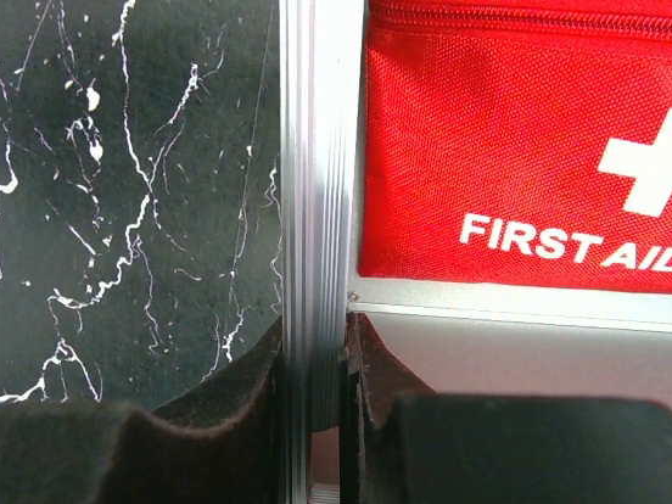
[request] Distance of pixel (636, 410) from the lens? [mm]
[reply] 33
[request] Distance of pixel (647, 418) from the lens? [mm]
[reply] 33
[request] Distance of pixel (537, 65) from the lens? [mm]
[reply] 148
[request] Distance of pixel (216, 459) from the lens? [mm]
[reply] 47
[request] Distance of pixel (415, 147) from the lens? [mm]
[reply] 166
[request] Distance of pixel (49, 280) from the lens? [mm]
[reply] 239
